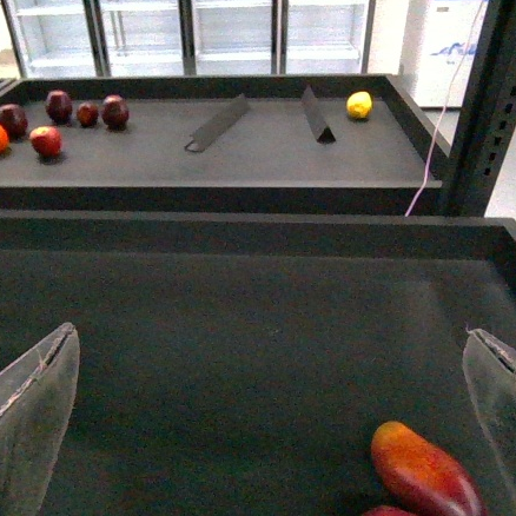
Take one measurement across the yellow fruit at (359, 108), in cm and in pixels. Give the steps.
True size: about 8.3 cm
Edges: (359, 91), (359, 120)
Size in the image = 120 - 91 = 29 px
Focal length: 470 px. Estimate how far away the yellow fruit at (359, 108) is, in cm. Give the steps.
Distance = focal length * true size / size in the image = 470 * 8.3 / 29 = 134.5 cm
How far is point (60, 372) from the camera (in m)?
0.088
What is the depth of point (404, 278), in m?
0.758
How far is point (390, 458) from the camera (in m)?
0.473
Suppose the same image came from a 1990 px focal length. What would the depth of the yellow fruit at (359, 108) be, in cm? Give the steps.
Distance = focal length * true size / size in the image = 1990 * 8.3 / 29 = 569.6 cm
